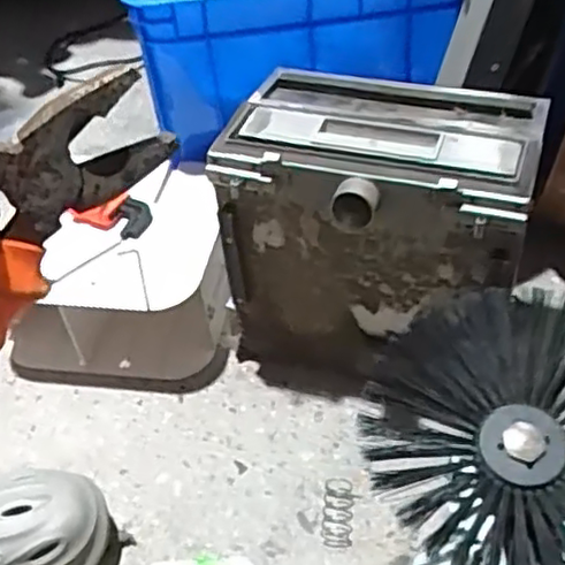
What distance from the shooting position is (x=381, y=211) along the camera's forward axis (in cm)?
62.1

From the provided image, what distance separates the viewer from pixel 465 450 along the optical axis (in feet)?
1.691

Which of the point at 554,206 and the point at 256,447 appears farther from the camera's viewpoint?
the point at 554,206

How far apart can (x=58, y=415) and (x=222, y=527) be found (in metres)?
0.219

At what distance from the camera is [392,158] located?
0.627 m

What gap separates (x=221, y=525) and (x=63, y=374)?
0.257m

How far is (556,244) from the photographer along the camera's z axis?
0.849 m

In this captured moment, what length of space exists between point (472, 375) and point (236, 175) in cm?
26.1

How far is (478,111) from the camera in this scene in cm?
68.9

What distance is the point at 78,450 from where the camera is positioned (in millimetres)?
746

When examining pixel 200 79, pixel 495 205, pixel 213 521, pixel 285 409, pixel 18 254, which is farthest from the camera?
pixel 200 79

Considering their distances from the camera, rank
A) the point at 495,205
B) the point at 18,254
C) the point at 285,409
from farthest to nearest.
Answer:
the point at 285,409
the point at 495,205
the point at 18,254

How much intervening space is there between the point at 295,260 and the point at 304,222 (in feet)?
0.166

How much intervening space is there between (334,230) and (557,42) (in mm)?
299

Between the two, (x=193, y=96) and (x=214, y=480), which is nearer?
(x=214, y=480)

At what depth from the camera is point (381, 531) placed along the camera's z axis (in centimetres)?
65.9

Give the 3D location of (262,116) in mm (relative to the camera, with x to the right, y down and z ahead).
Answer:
(-18, -152, 692)

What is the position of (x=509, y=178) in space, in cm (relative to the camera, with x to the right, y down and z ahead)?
(18.0, -8.2, 58.4)

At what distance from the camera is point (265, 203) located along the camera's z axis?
65.5cm

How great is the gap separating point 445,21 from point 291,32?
0.179 metres

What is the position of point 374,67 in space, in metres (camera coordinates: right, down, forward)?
(0.106, -0.248, 0.860)

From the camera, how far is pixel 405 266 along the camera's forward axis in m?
0.652
